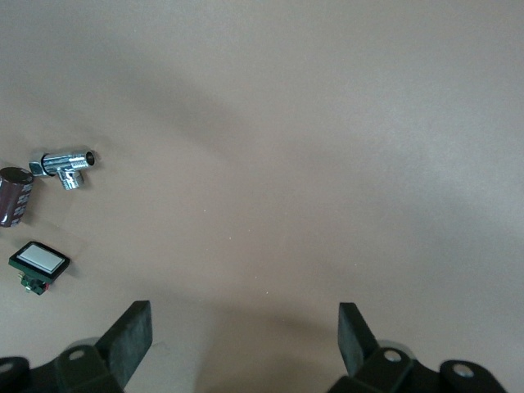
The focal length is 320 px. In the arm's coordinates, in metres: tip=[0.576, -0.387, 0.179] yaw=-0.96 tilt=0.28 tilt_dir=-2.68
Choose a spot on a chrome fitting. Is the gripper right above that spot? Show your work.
Chrome fitting: at (66, 165)
Spot straight below the gripper: (261, 196)
Offset right in the image: about -0.192 m
Offset up in the image: about 0.041 m
Image right, in the arm's axes = (cos(yaw), sin(yaw)) = (cos(-0.96), sin(-0.96)) = (0.574, -0.819)
Image up, in the arm's axes = (-sin(yaw), cos(yaw)) = (0.819, 0.574)
Move = offset right * image right + offset up * image up = -0.192 * (0.574, -0.819) + 0.041 * (0.819, 0.574) = (-0.077, 0.181) m
Goal = tip + move = (0.576, -0.387) + (-0.077, 0.181) = (0.499, -0.206) m
Length of the move = sqrt((-0.077)^2 + 0.181^2) = 0.197 m
Lined up (within 0.02 m)? 0.197 >= 0.02, so no
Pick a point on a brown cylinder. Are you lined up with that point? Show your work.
Brown cylinder: at (15, 179)
Spot straight below the gripper: (261, 196)
Offset right in the image: about -0.250 m
Offset up in the image: about 0.028 m
Image right, in the arm's axes = (cos(yaw), sin(yaw)) = (cos(-0.96), sin(-0.96)) = (0.574, -0.819)
Image up, in the arm's axes = (-sin(yaw), cos(yaw)) = (0.819, 0.574)
Move = offset right * image right + offset up * image up = -0.250 * (0.574, -0.819) + 0.028 * (0.819, 0.574) = (-0.121, 0.221) m
Goal = tip + move = (0.576, -0.387) + (-0.121, 0.221) = (0.455, -0.166) m
Length of the move = sqrt((-0.121)^2 + 0.221^2) = 0.252 m
Lined up (within 0.02 m)? 0.252 >= 0.02, so no
